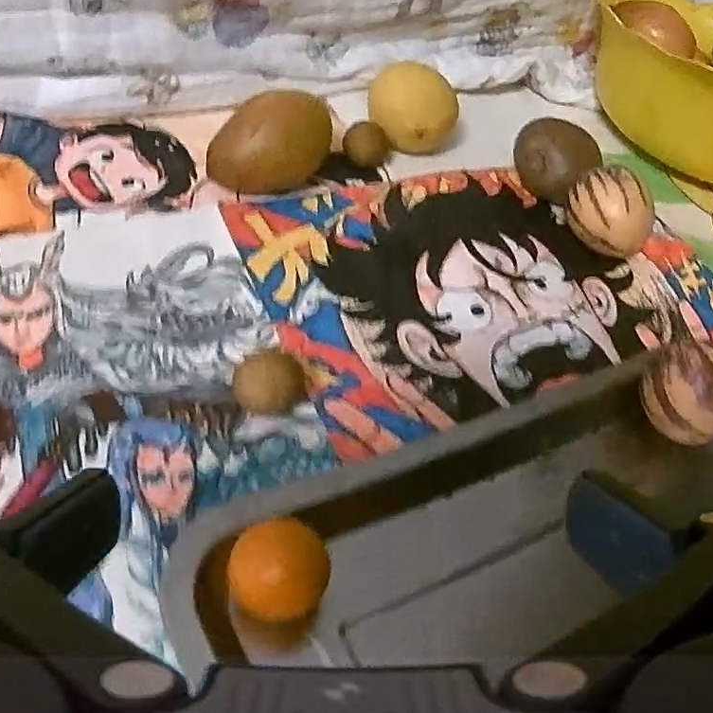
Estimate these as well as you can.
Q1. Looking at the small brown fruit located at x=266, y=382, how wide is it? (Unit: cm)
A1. 2.9

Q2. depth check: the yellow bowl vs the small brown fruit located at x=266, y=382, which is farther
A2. yellow bowl

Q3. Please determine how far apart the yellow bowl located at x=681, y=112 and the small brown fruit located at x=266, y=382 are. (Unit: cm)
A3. 34.6

